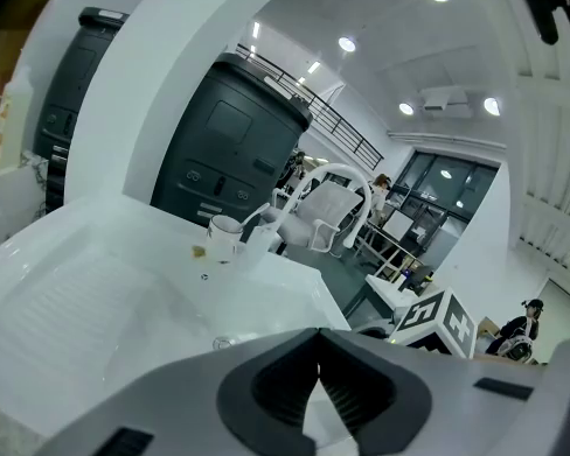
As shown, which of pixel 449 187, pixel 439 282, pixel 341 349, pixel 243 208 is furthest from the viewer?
pixel 449 187

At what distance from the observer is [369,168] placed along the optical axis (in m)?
6.29

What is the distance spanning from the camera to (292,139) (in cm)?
80.0

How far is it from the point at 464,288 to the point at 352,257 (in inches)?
113.53

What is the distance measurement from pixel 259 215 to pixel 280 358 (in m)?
0.90

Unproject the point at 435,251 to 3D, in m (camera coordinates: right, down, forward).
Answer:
(4.127, 0.585, 3.785)

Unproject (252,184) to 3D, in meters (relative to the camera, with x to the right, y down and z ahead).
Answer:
(-0.150, -0.200, 0.818)

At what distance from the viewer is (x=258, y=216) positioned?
0.95 meters

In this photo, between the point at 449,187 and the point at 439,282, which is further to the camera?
the point at 449,187

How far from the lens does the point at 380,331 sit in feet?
0.67

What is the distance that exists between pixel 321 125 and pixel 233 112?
5.71 metres

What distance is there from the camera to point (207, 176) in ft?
2.34

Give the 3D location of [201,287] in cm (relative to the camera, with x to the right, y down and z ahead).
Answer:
(-20.4, 13.9, 40.0)

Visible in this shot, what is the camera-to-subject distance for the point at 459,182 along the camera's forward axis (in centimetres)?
370.7

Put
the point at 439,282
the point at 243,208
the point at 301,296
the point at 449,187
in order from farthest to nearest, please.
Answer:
the point at 449,187 > the point at 439,282 > the point at 243,208 > the point at 301,296

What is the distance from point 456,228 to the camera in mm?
3502

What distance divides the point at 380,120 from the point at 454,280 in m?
5.91

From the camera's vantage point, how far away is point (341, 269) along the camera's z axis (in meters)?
2.34

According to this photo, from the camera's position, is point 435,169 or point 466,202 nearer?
point 466,202

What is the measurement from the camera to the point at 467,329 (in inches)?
3.89

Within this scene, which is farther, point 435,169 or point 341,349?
point 435,169

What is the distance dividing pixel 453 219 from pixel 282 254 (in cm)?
524.1

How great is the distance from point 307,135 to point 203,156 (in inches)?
218.19
